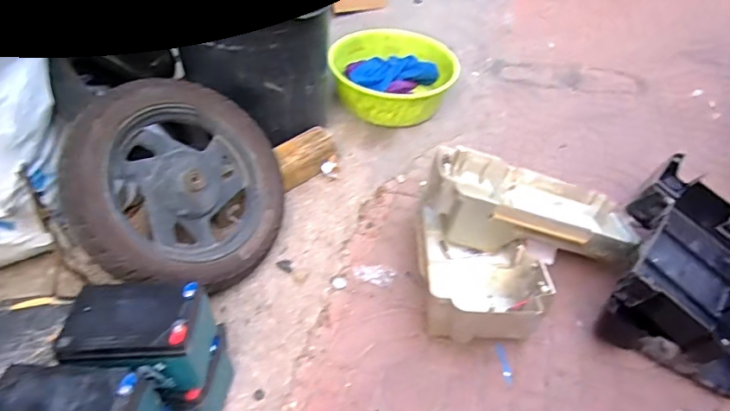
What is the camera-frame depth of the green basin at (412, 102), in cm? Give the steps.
Edge pixels: (328, 67), (460, 67)
Real span across the view ≈ 34.3 cm
Span in the image = 460 - 328 = 132 px
Focal length ≈ 500 px
Depth = focal length × real span / span in the image = 500 × 34.3 / 132 = 129.9 cm
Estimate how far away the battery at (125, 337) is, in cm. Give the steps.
Edge pixels: (57, 336), (215, 336)
Real span across the view ≈ 19.6 cm
Span in the image = 215 - 57 = 158 px
Depth = focal length × real span / span in the image = 500 × 19.6 / 158 = 62.0 cm
